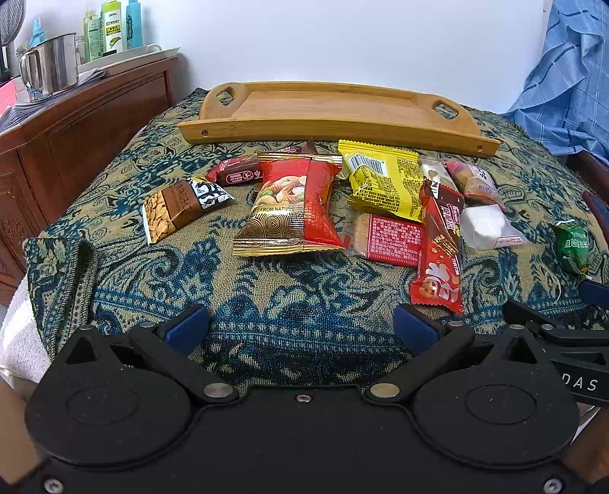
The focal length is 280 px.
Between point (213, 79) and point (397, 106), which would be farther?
point (213, 79)

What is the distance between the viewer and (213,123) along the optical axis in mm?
272

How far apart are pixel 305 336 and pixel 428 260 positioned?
0.266 feet

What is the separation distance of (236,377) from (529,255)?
22.8 centimetres

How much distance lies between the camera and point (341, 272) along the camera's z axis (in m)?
0.165

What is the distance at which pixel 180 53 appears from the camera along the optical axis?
564mm

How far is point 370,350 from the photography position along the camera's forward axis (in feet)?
0.430

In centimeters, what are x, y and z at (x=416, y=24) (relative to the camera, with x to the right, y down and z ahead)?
(28.1, -53.6, 51.4)

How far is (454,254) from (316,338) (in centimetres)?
9.5

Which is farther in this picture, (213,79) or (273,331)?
(213,79)

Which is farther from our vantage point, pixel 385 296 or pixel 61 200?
pixel 61 200

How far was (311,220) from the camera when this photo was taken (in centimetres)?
15.6

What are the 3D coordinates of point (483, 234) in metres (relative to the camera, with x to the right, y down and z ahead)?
(0.129, -0.004, 0.175)

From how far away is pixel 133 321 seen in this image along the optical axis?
0.139 metres

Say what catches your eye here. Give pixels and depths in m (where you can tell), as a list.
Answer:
- wooden cabinet [76,129]: 0.265 m
- empty bamboo tray [334,127]: 0.276 m
- yellow pack [384,182]: 0.201 m
- brown almond pack [183,207]: 0.188 m
- green wasabi pack [570,243]
- red-brown bar [439,247]: 0.156 m

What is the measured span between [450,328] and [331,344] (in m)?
0.062

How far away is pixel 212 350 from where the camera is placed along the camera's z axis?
0.131 m

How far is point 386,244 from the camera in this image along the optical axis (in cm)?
17.4
